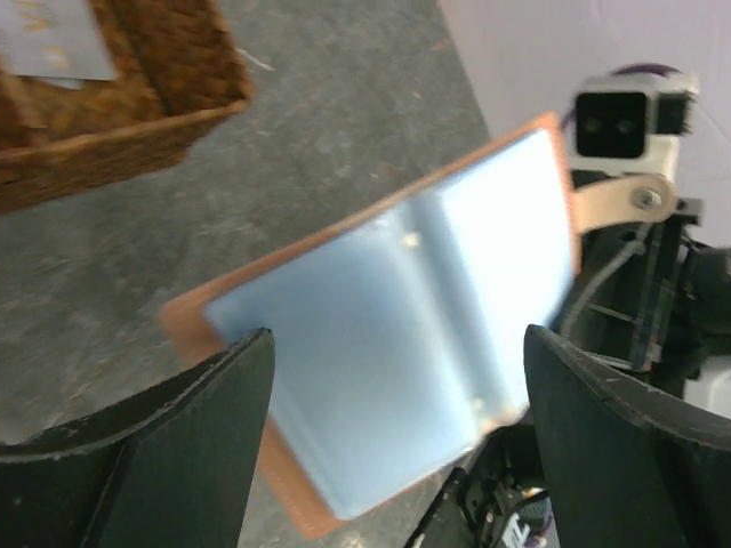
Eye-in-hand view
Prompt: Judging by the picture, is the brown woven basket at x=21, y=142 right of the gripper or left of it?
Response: left

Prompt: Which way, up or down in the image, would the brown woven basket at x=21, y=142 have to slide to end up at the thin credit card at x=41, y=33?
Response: up

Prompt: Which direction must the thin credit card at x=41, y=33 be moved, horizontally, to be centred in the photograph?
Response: right

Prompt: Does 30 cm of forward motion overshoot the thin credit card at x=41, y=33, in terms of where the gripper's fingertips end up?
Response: Yes.

